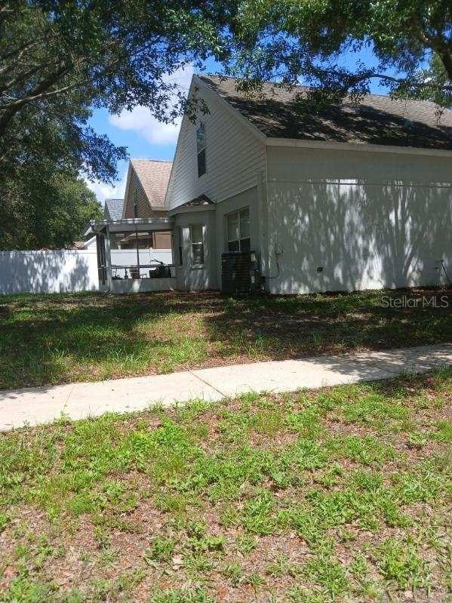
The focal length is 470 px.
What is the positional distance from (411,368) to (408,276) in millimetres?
8682

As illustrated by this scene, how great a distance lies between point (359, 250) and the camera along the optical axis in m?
13.2

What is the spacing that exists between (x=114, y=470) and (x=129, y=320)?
20.3 ft

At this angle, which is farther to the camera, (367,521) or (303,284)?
(303,284)

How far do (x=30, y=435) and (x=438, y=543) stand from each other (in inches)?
121

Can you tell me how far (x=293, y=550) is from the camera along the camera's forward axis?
266cm

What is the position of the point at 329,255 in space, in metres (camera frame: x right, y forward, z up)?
(2.80, 12.88, 1.25)

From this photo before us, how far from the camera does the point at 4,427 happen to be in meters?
4.09

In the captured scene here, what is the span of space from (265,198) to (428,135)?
19.5 feet

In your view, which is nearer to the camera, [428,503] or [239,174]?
[428,503]

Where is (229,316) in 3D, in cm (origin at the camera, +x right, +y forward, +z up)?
(8, 961, -31)

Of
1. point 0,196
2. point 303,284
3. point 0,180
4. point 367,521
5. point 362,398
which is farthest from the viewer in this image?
point 0,196

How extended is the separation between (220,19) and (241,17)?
444 millimetres

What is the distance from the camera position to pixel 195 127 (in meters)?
17.7

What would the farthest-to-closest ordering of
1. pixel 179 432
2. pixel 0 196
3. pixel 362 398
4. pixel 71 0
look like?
pixel 0 196, pixel 71 0, pixel 362 398, pixel 179 432

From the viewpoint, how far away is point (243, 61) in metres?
10.5

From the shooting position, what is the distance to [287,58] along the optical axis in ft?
35.8

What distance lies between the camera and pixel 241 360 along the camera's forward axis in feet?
21.0

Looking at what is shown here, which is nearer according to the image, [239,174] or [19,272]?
[239,174]

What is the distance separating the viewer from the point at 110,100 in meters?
12.4

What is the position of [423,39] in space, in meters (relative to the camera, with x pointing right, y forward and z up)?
(3.85, 9.26, 5.10)

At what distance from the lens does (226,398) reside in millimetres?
4742

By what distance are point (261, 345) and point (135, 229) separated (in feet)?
40.1
